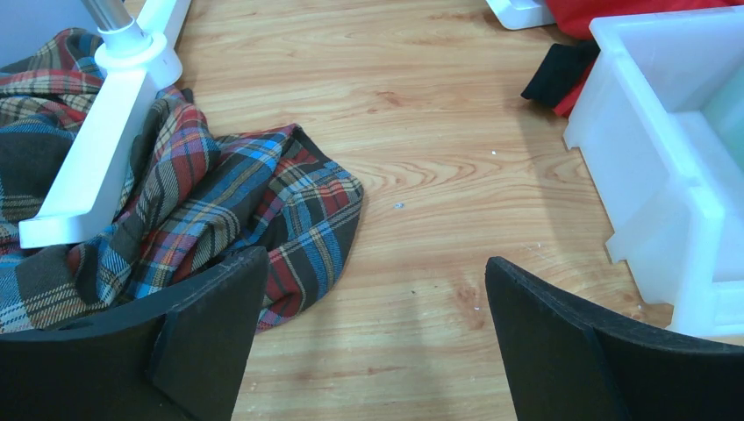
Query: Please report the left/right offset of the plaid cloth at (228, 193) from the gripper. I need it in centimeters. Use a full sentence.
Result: To line the gripper up with the plaid cloth at (228, 193), it needs to move 8.4 cm left.
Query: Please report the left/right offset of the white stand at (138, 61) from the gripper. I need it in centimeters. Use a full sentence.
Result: To line the gripper up with the white stand at (138, 61), it needs to move 18.9 cm left.
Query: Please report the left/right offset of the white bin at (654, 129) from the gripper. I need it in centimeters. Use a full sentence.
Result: To line the gripper up with the white bin at (654, 129), it needs to move 13.4 cm right.
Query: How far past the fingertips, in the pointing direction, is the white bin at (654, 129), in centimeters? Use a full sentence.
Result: Measured along the approach axis, the fingertips are short of the white bin at (654, 129) by 7.0 cm.
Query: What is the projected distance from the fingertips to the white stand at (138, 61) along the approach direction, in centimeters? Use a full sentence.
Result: The forward distance from the fingertips along the gripper's axis to the white stand at (138, 61) is 19.1 cm.
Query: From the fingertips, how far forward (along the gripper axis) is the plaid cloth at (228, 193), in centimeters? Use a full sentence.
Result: For the fingertips to be even with the plaid cloth at (228, 193), the arm must advance 6.2 cm.
